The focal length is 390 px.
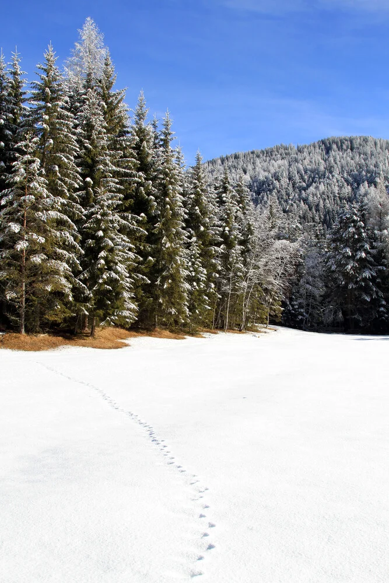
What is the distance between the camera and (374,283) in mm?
43125

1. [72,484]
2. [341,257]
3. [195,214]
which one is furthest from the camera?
[341,257]

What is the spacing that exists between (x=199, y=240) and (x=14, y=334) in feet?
53.0

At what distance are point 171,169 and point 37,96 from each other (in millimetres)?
9225

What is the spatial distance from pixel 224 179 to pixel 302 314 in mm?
25512

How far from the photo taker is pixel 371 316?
139 feet

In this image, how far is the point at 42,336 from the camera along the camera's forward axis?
2025cm

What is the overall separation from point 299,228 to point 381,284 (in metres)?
19.8

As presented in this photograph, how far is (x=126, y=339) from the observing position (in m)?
23.7

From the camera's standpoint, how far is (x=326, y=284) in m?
52.2

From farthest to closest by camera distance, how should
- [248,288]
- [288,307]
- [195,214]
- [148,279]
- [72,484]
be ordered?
[288,307]
[248,288]
[195,214]
[148,279]
[72,484]

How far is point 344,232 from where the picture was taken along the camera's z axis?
147ft

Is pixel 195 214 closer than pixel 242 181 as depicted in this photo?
Yes

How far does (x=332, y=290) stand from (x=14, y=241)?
124 ft

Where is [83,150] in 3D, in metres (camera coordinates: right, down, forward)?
(-6.64, -8.43, 23.12)

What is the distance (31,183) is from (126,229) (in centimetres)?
690

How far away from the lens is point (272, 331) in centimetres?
4081

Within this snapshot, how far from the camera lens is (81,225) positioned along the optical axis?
73.4ft

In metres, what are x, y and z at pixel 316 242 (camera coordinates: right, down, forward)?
(18.79, -7.60, 59.84)

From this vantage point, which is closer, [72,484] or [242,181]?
[72,484]

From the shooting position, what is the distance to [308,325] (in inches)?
2085

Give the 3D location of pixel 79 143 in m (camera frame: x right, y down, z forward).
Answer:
(-7.09, -9.12, 23.95)

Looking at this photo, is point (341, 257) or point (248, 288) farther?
point (341, 257)
